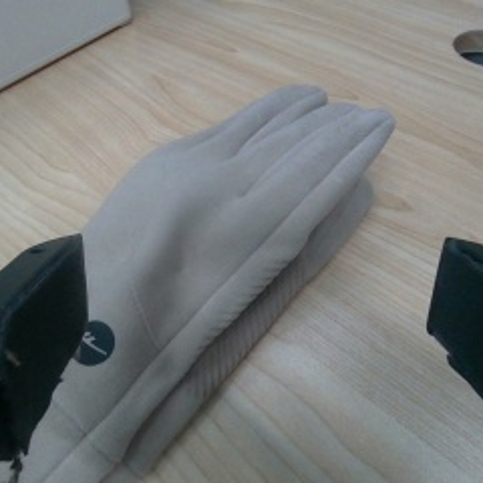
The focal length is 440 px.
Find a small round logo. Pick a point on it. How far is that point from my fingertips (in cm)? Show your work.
Where the fingertips would meet: at (249, 266), depth: about 11.2 cm
Small round logo: at (95, 349), depth: about 15.3 cm
Forward = object depth - fingertip depth = 15.3 - 11.2 = 4.1 cm
Right of the fingertips: about -5.1 cm
Down from the fingertips: about 3.1 cm
Straight-line distance = sqrt(forward^2 + right^2 + down^2) = sqrt(4.1^2 + (-5.1)^2 + 3.1^2) = 7.2 cm
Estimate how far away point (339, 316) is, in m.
0.183
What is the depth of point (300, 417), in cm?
16.0
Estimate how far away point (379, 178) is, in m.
0.229
